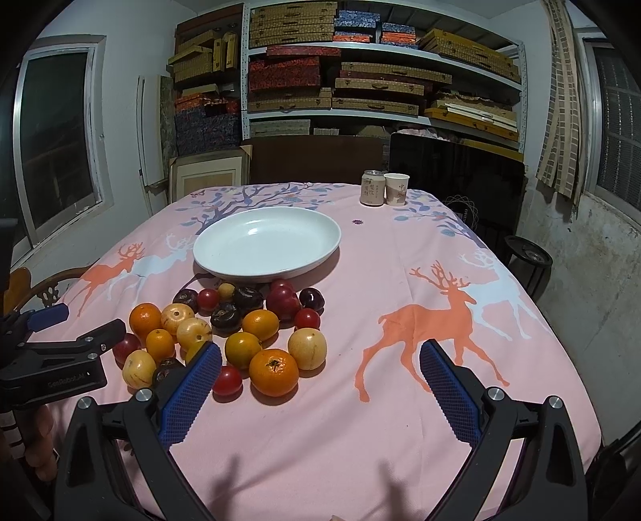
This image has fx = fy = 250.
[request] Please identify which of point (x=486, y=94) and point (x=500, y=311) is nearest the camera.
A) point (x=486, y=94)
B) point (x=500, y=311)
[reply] B
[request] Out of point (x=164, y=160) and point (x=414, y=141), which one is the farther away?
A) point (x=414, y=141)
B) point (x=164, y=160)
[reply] B
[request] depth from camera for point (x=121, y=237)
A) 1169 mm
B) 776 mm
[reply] A
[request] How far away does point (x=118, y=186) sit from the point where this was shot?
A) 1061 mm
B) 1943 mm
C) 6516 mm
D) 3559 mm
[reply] A
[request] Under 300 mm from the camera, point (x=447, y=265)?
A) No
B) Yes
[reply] A
